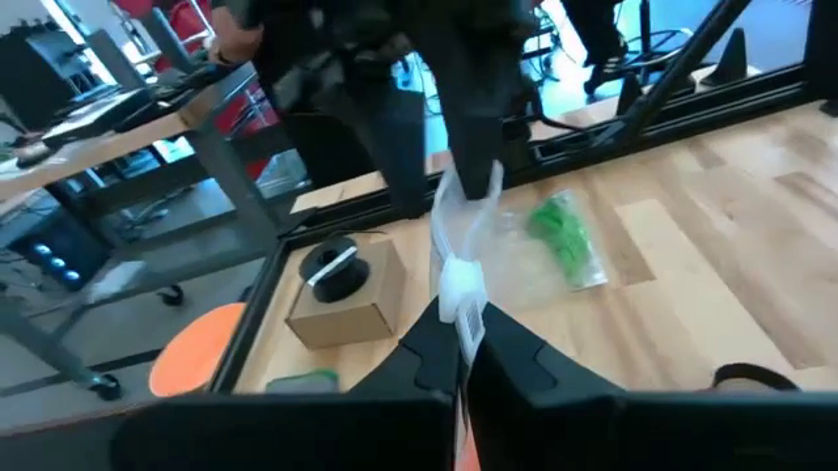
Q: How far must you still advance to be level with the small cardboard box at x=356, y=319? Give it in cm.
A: 28.1 centimeters
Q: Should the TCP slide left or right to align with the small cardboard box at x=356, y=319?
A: Left
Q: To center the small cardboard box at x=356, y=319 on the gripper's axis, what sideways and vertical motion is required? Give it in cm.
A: Left: 7.8 centimeters, down: 16.9 centimeters
